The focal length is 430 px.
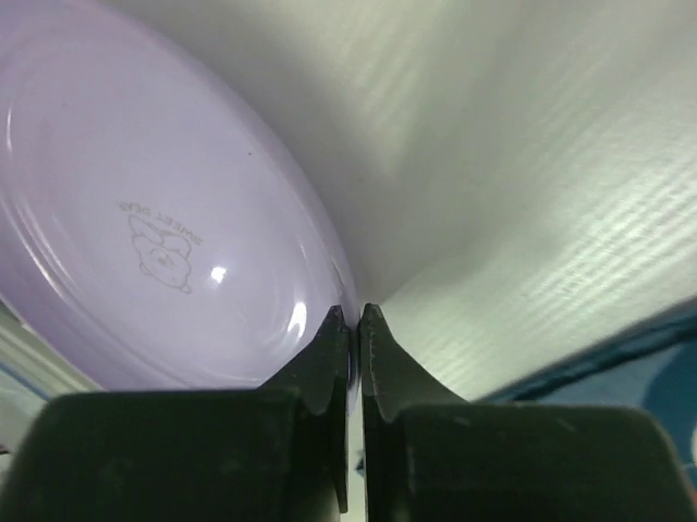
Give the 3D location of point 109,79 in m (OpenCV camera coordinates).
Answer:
(-0.078, -0.058, 0.134)

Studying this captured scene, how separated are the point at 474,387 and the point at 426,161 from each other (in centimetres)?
8.8

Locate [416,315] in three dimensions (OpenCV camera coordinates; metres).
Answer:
(0.022, 0.019, 0.149)

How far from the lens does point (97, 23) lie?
0.412 feet

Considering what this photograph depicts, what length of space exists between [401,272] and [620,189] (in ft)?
0.217

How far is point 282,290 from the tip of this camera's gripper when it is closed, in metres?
0.033

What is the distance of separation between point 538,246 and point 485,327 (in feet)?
0.116

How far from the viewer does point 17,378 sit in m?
0.363

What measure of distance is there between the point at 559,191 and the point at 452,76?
40 millimetres

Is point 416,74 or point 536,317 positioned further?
point 536,317

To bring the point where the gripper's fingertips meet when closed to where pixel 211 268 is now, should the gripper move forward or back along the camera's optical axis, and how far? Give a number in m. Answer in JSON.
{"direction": "forward", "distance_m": 0.021}

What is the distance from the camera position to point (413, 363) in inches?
3.71

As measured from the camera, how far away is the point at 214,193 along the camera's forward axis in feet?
0.483

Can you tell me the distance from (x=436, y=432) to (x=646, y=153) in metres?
0.095

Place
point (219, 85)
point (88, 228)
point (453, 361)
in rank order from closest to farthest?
point (219, 85)
point (453, 361)
point (88, 228)

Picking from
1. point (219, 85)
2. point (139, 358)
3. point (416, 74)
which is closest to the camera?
point (416, 74)

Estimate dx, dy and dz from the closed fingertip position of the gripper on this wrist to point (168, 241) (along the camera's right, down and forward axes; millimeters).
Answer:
(-76, -27, 21)

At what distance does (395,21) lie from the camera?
0.332 ft

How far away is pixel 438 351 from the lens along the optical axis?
15.4cm

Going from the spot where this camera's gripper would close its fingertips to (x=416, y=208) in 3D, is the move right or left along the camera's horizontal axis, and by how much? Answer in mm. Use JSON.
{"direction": "right", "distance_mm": 18}

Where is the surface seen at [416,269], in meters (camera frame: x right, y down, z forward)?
(0.020, 0.002, 0.138)

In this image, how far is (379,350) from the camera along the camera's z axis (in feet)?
0.335

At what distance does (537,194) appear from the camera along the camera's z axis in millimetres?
110

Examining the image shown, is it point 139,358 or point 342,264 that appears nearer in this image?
point 342,264

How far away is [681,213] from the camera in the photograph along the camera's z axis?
0.099 metres

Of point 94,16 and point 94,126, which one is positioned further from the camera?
point 94,126

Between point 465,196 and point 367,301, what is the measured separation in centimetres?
5.6
